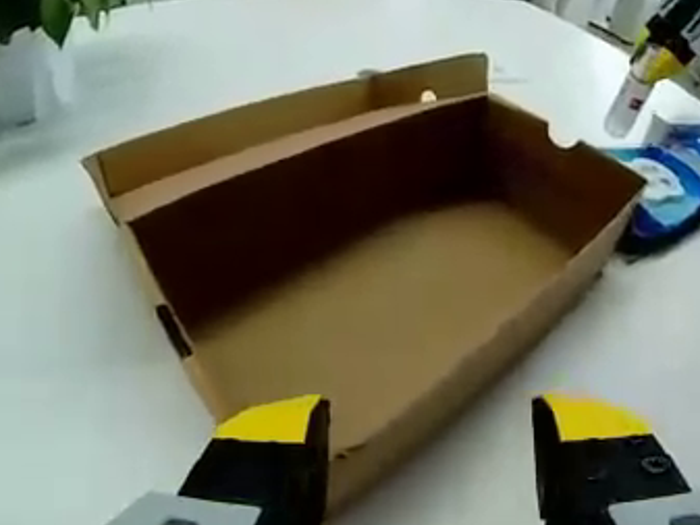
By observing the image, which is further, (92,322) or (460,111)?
(460,111)

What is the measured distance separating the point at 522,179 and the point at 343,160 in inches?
5.82

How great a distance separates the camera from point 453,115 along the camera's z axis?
0.309 m

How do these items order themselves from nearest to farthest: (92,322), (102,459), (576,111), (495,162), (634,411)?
(102,459)
(634,411)
(92,322)
(495,162)
(576,111)

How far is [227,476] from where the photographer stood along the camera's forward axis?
8.1cm

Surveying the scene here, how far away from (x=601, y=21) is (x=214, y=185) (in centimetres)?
499.8

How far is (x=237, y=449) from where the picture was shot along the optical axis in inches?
3.60

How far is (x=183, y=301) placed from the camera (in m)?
0.272

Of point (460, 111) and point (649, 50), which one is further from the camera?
point (649, 50)

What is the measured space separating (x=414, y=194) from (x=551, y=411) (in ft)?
0.822

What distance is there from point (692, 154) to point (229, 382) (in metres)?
0.509

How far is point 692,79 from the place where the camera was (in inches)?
114.48

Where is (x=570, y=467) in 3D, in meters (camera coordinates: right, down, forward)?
(0.042, 0.044, 0.075)

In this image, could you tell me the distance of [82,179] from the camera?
14.62 inches

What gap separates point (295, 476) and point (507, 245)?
11.17 inches

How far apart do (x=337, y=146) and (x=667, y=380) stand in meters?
0.276

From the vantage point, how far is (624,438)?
3.09 inches

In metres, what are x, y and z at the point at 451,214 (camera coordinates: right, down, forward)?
(0.083, -0.039, 0.350)

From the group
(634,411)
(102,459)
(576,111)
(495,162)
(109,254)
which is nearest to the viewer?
(102,459)

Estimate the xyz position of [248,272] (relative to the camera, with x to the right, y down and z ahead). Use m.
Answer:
(-0.068, 0.008, 0.289)

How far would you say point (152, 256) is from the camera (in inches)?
9.51

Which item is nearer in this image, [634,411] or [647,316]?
[634,411]

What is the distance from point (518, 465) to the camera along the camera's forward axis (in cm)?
21.1
